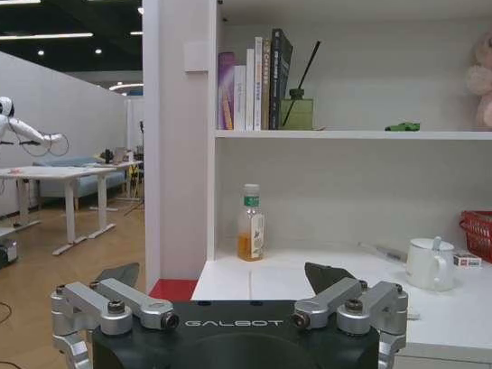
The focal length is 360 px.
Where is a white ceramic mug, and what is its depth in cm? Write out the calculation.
Location: (431, 259)
Opposite edges: (430, 239), (430, 289)
Apparent size = 289 - 239 = 50 px
True size ≈ 11.0 cm
Distance from the camera = focal length * true size / apparent size = 360 * 11.0 / 50 = 79.2 cm
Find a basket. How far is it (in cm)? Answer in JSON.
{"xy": [475, 223], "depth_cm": 97.6}
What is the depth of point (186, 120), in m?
1.167
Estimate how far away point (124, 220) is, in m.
4.514
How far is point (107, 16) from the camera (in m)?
5.765
